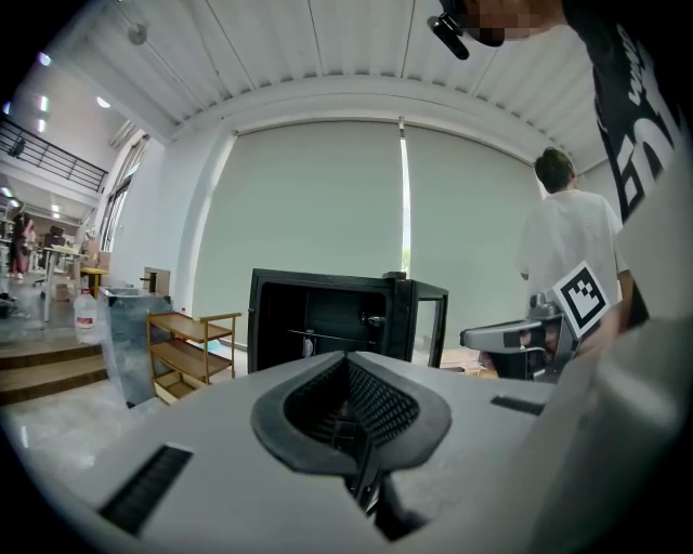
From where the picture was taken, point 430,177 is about 1151 millimeters away.
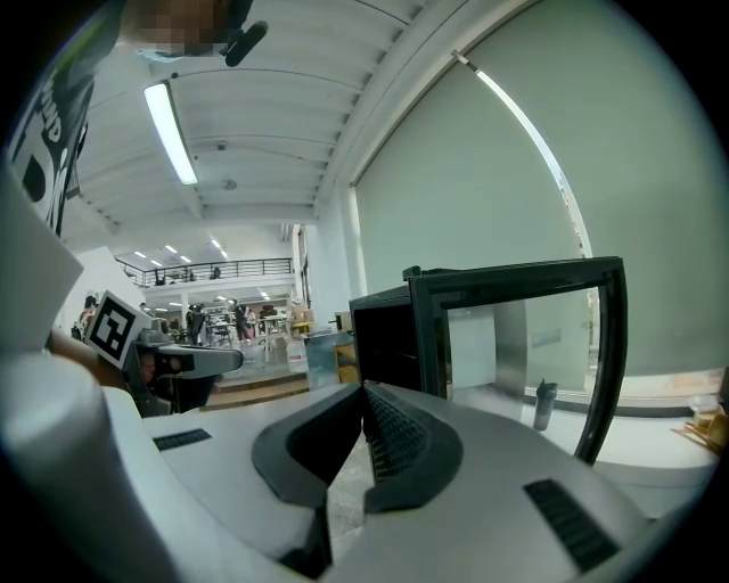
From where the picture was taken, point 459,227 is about 907 millimeters away.
